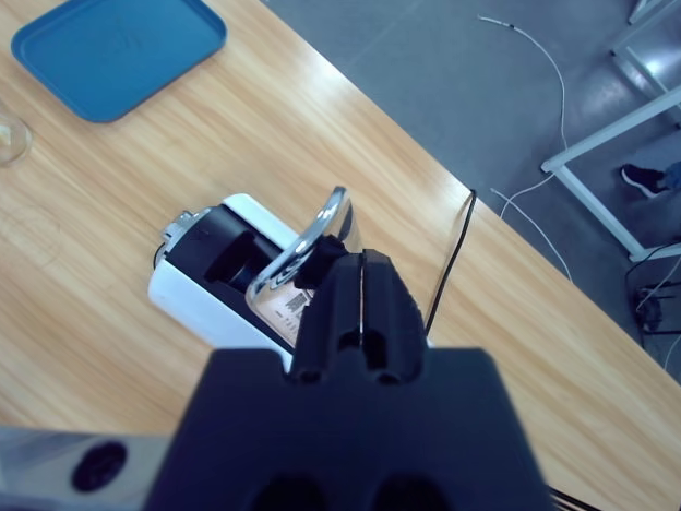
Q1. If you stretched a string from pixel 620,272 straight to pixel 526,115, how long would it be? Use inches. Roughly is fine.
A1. Approximately 37 inches

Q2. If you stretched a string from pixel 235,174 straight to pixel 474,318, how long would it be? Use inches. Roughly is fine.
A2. Approximately 16 inches

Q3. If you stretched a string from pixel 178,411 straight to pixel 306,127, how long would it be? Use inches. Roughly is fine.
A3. Approximately 16 inches

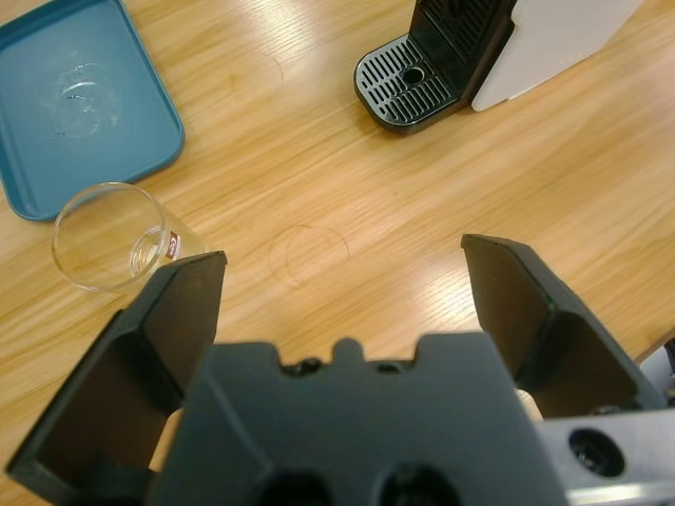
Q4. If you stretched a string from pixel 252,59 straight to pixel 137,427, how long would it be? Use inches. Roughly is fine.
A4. Approximately 14 inches

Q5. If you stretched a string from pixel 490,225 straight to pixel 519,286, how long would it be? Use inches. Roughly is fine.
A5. Approximately 9 inches

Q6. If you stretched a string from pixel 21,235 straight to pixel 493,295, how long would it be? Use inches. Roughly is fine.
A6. Approximately 16 inches

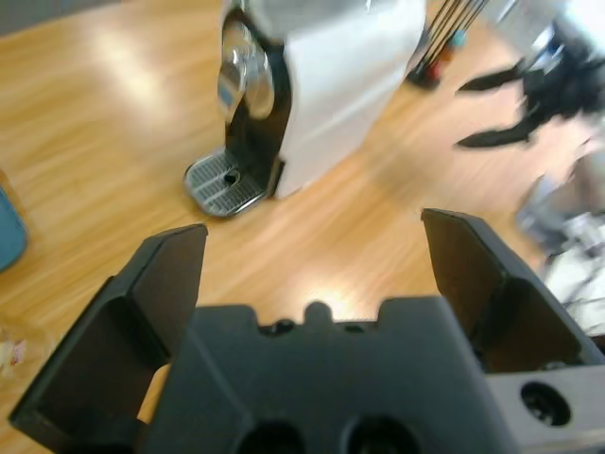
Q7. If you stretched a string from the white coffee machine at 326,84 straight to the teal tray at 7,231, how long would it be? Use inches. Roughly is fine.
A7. Approximately 14 inches

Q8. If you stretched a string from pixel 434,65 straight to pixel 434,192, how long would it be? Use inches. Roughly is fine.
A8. Approximately 12 inches

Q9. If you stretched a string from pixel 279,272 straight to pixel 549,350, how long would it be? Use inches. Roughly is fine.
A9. Approximately 13 inches

